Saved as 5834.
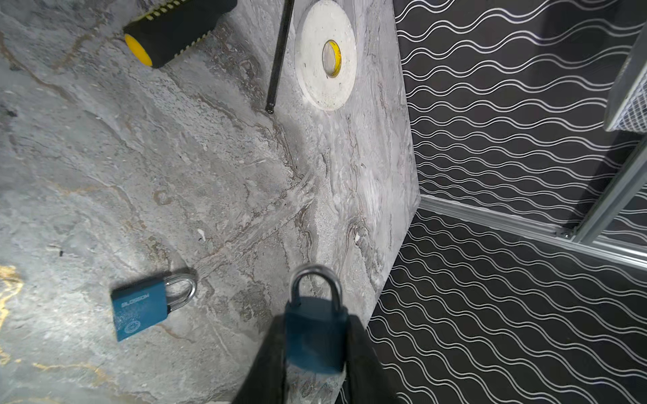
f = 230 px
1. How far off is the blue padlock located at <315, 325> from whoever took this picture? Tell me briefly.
It's 0.085 m away.
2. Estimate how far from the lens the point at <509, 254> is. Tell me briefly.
About 0.647 m from the camera.
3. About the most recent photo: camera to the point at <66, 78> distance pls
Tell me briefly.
0.139 m or so.
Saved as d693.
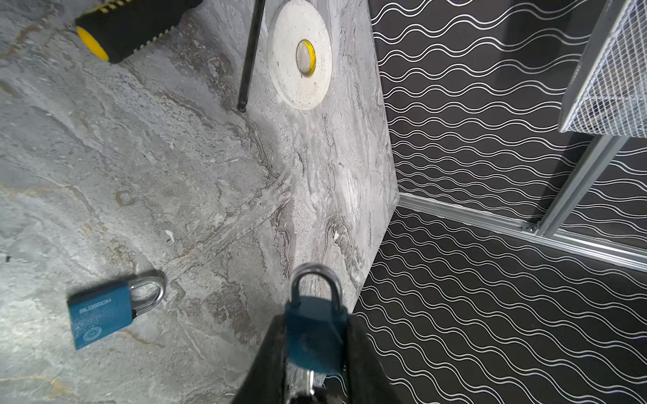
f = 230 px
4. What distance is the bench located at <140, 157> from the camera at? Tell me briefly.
Estimated at 0.187 m.
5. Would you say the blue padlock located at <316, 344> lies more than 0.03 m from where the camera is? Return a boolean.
True
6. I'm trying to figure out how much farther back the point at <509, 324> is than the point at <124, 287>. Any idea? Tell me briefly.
Just about 0.372 m.
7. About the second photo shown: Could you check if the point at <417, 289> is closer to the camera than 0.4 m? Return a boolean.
False
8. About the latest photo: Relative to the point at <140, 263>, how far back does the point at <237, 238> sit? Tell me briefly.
0.079 m behind.
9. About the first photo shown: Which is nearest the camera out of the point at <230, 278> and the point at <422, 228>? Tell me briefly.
The point at <230, 278> is closest.
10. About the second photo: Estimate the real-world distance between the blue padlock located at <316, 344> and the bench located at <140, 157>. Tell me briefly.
Best guess: 0.195 m.
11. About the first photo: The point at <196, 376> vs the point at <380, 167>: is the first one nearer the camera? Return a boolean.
True
